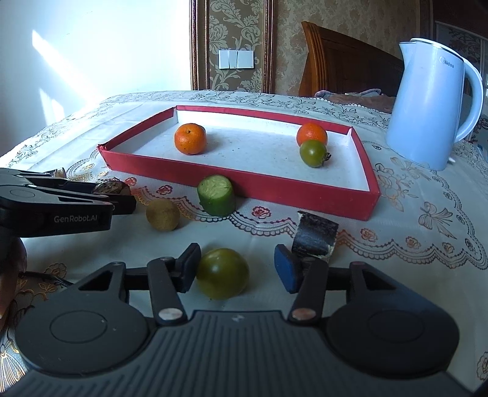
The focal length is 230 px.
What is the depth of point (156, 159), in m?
0.225
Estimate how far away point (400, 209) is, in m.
0.211
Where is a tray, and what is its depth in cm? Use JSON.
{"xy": [251, 146], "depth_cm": 31.7}
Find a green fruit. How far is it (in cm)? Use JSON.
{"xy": [222, 273], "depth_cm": 12.7}
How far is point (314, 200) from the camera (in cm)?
20.0
